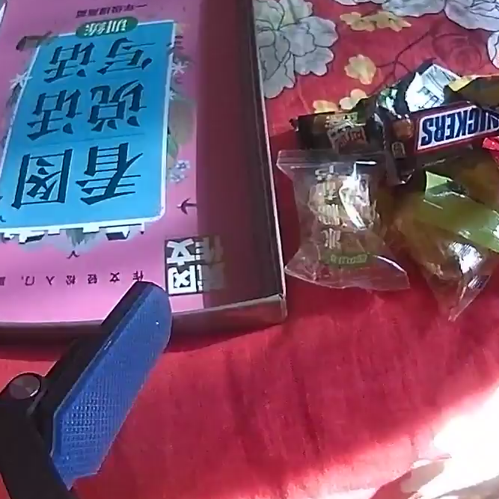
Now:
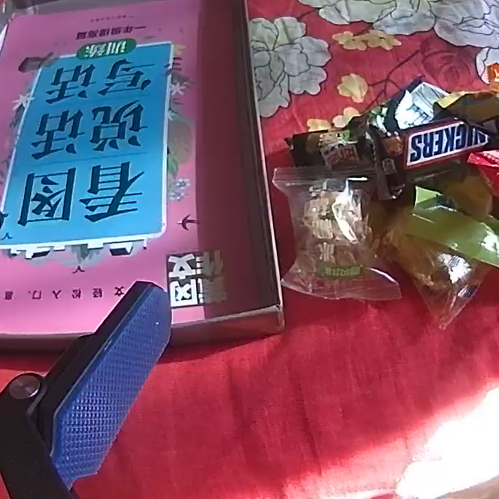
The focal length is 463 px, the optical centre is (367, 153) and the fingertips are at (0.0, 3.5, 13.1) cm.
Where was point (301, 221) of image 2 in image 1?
[307, 206]
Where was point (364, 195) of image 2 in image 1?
[372, 180]
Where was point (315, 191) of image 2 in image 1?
[321, 174]
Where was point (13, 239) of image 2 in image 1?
[7, 223]
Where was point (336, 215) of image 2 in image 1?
[343, 200]
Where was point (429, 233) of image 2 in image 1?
[440, 221]
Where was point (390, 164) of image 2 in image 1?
[399, 148]
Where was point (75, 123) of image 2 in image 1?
[73, 103]
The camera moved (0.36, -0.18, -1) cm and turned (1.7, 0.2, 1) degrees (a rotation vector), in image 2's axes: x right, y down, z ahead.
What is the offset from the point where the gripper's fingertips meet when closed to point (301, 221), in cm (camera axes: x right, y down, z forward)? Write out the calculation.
In image 1: (307, 206)
Lens distortion: small
Without the rotation = (307, 206) rotated by (-1.7, -0.2, -1) degrees = (306, 221)
Disparity in x = 306 - 301 = 5 px, too small to triangulate
Depth by eye: about 22.3 cm
Right of the camera = (x - centre x) * depth / focal length = (301 - 367) * 22.3 / 463 = -3.2 cm
Down from the camera = (y - centre y) * depth / focal length = (221 - 153) * 22.3 / 463 = 3.3 cm
From the fingertips = (right, down, depth) - fingertips = (-3.2, 3.3, 22.3) - (0.0, 3.5, 13.1) = (-3.2, -0.2, 9.2) cm
Between the fingers? no
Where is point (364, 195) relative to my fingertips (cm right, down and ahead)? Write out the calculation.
In image 1: (372, 180)
Lens distortion: small
Without the rotation = (372, 180) rotated by (-1.7, -0.2, -1) degrees = (371, 194)
Disparity in x = 371 - 364 = 7 px, too small to triangulate
Depth by eye: about 24.1 cm
Right of the camera = (x - centre x) * depth / focal length = (364 - 367) * 24.1 / 463 = -0.2 cm
Down from the camera = (y - centre y) * depth / focal length = (195 - 153) * 24.1 / 463 = 2.2 cm
From the fingertips = (right, down, depth) - fingertips = (-0.2, 2.2, 24.1) - (0.0, 3.5, 13.1) = (-0.2, -1.3, 11.0) cm
Between the fingers? no
